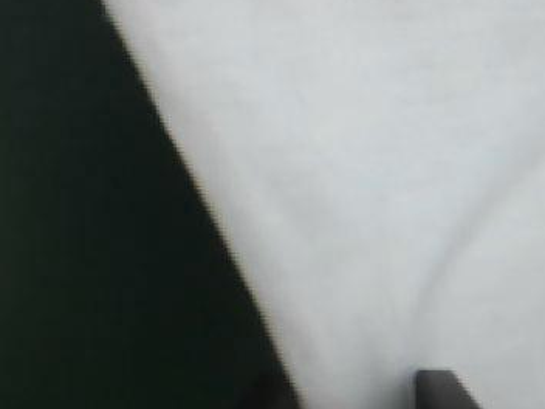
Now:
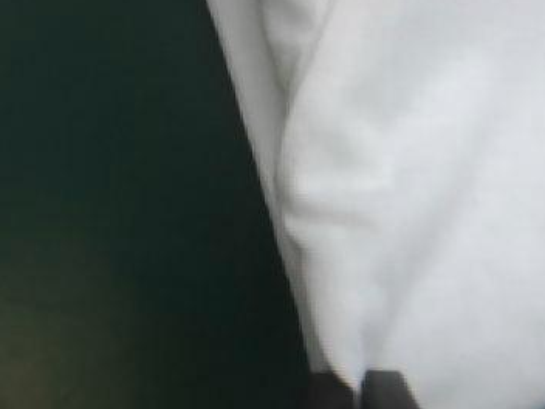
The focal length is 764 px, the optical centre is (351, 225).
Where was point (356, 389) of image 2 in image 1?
on the gripper
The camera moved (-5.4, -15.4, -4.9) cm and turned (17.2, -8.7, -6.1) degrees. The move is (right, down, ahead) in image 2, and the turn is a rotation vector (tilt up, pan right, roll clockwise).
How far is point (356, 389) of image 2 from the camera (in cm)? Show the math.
Match in image 1: it moves with the camera, so can't triangulate
Depth by eye ≈ 10.8 cm
